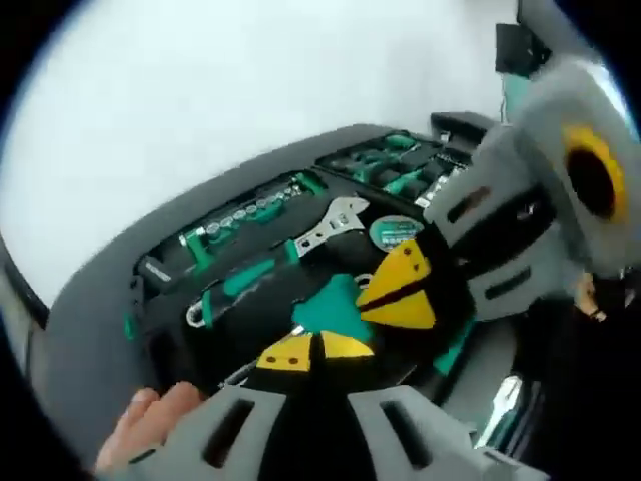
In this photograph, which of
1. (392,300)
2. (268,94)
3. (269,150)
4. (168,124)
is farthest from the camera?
(269,150)

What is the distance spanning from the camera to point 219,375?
0.342 feet

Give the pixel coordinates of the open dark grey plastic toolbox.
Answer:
[96,301]

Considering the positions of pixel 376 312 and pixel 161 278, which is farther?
pixel 161 278

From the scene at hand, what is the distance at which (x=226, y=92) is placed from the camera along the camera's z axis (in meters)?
0.36

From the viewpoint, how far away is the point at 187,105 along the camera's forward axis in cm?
31.4

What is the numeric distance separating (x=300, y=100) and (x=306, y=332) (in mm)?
584

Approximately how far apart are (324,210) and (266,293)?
11.1 centimetres

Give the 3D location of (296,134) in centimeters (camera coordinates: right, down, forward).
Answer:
(-8.0, -30.3, 55.3)

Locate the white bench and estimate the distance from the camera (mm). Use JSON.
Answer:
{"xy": [200, 90], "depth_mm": 314}

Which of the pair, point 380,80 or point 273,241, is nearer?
point 273,241

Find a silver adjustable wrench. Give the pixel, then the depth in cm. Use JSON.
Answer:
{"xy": [328, 223], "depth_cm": 20.9}

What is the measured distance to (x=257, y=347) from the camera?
121 mm

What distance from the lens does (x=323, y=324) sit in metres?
0.13

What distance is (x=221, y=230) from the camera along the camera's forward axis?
0.727ft

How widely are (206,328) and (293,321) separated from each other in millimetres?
68

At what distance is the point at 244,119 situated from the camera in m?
0.43

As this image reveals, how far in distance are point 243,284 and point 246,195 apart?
0.16m

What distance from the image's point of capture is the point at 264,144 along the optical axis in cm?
50.3

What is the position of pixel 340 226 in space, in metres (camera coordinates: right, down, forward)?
(0.015, -0.013, 0.203)
